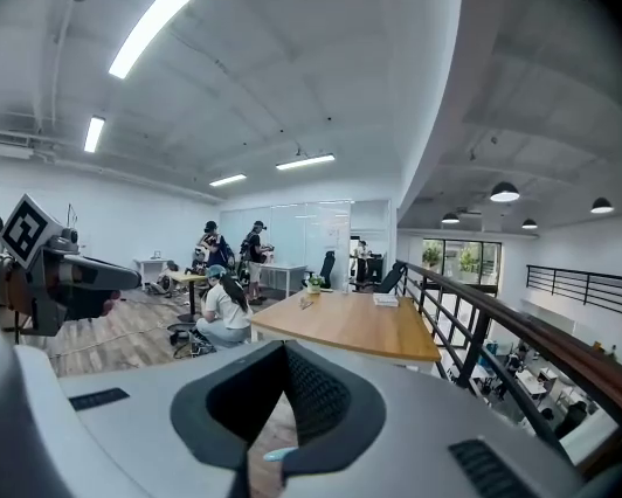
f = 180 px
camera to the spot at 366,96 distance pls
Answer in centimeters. 247.3 centimeters
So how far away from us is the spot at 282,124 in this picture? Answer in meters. 3.249 meters
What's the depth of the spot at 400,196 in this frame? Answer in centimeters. 350.6 centimeters
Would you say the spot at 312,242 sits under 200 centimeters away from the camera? no
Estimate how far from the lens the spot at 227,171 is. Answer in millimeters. 5037 millimeters
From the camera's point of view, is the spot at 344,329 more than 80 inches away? no
